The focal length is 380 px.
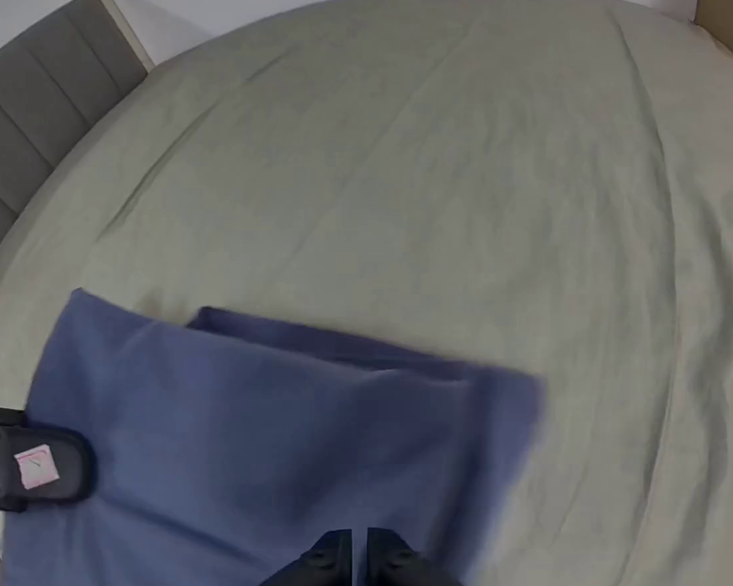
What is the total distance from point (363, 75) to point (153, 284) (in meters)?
0.307

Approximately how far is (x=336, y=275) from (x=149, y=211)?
234mm

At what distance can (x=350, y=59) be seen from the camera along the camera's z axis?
0.430 m

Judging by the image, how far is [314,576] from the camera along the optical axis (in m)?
0.066

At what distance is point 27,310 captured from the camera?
317 millimetres

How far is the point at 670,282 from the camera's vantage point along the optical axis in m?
0.170

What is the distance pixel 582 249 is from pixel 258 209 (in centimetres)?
22.0

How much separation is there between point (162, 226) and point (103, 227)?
4.49 inches

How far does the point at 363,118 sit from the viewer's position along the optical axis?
0.321 meters

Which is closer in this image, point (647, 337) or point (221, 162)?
point (647, 337)

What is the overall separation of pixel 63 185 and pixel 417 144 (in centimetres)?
62.6

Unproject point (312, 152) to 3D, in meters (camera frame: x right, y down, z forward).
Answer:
(-0.044, -0.120, 0.305)

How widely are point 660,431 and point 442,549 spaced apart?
0.113m

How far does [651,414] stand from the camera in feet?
0.440

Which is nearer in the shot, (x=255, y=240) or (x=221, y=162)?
(x=255, y=240)

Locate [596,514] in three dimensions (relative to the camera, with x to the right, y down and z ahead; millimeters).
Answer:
(97, 85, 117)

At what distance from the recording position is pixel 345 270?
21.9cm

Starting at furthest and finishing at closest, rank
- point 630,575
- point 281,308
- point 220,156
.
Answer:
1. point 220,156
2. point 281,308
3. point 630,575

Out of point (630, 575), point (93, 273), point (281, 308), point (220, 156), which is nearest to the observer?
point (630, 575)

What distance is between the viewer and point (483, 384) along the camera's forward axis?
0.521 ft

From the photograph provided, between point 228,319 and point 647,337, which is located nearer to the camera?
point 647,337

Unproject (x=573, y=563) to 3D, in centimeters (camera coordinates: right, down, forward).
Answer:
(8.5, 10.1, 10.7)

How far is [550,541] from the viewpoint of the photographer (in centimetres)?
11.5
